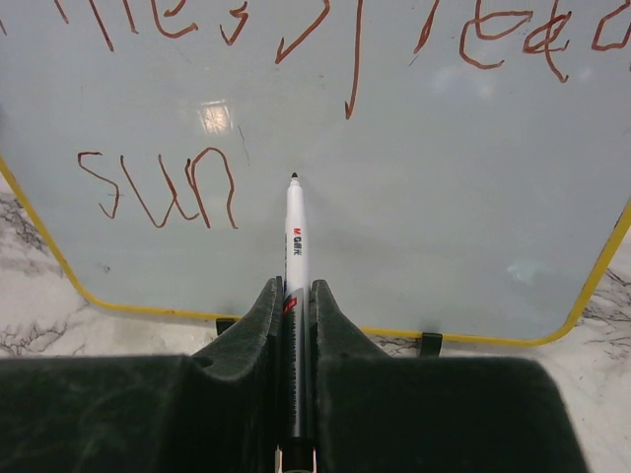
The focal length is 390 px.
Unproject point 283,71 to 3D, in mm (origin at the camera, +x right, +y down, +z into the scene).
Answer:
(-16, -76, 173)

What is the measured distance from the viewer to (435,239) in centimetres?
21.9

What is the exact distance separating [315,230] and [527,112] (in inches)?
4.76

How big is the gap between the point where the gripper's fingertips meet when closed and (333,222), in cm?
7.9

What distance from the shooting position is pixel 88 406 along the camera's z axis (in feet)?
0.105

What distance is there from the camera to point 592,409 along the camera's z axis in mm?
252

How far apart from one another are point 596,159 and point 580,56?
0.165 ft

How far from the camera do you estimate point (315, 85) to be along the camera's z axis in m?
0.175

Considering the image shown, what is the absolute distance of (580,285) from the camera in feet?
0.740

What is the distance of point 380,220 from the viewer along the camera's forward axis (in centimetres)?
21.6

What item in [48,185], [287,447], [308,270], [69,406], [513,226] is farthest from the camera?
[48,185]

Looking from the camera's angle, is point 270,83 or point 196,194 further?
point 196,194

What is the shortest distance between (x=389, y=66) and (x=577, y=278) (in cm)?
16.5

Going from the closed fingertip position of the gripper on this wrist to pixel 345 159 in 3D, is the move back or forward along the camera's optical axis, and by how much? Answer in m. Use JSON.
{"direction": "forward", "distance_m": 0.047}

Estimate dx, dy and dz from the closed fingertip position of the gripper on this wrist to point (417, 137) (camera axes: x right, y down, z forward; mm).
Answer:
(53, -68, 35)

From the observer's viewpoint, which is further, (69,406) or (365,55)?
(365,55)

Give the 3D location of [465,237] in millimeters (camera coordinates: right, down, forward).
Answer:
(82, -1, 215)

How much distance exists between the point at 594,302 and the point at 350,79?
0.249 m

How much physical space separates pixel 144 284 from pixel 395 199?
0.188m

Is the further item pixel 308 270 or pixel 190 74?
pixel 190 74

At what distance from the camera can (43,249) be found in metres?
0.356

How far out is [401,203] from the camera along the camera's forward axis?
0.207 metres

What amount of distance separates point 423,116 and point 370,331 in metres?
0.158

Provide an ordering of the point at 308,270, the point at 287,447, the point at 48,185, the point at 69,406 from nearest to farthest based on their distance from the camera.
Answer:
the point at 69,406 < the point at 287,447 < the point at 308,270 < the point at 48,185

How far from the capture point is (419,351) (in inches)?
11.04

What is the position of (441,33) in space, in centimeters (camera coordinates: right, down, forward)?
(5.0, -8.4, 15.6)

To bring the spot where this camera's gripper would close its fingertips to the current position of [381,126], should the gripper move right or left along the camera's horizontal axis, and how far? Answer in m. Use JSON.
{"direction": "right", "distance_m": 0.035}
